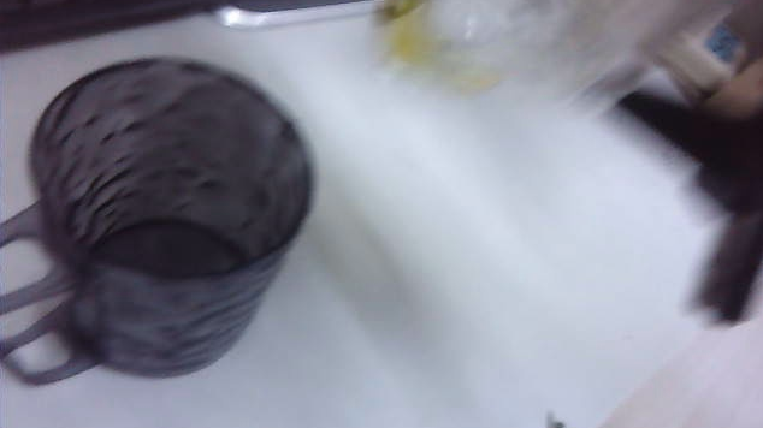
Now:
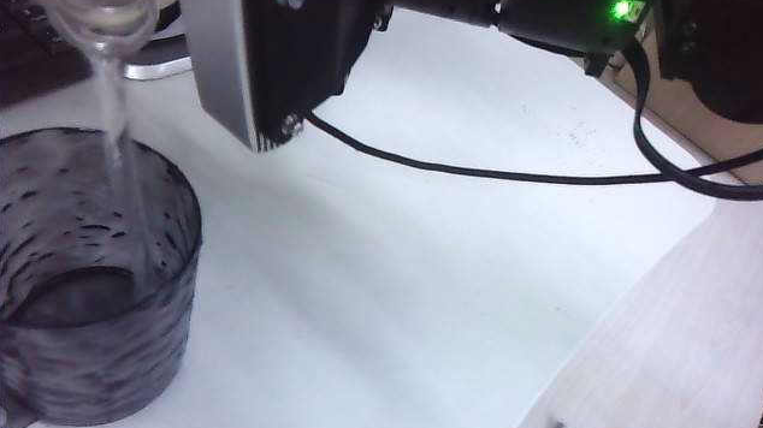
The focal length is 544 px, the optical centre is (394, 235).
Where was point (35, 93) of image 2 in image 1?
[133, 24]
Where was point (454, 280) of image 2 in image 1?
[524, 290]
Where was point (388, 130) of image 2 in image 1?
[475, 122]
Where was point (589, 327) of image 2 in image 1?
[654, 363]
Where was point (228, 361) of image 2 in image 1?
[291, 333]
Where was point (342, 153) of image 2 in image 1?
[426, 138]
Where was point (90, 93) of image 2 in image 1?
[183, 34]
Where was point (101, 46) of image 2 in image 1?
moved
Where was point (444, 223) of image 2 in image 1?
[520, 228]
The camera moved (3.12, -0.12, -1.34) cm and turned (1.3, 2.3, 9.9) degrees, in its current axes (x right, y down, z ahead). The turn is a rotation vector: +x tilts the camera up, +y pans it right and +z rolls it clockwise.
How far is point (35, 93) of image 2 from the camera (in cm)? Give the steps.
Same point in image 1: (133, 24)
Lens distortion: small
With the camera's turn undone = (133, 24) rotated by (-1.3, -2.3, -9.9) degrees = (76, 84)
Disparity in x = 76 - 35 = 41 px
Pixels from centre = 76 - 394 = -318 px
Depth = (focal length * move right - pixels from centre * move ahead) / disparity = (544 * 3.12 - (-318) * (-1.34)) / 41 = (1697.28 - 426.12) / 41 = 1271.16 / 41 = 31.0 cm
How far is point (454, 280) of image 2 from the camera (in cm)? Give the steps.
Same point in image 1: (524, 290)
Lens distortion: small
With the camera's turn undone = (524, 290) rotated by (-1.3, -2.3, -9.9) degrees = (510, 281)
Disparity in x = 510 - 454 = 56 px
Pixels from centre = 510 - 394 = 116 px
Depth = (focal length * move right - pixels from centre * move ahead) / disparity = (544 * 3.12 - 116 * (-1.34)) / 56 = (1697.28 - (-155.44)) / 56 = 1852.72 / 56 = 33.1 cm
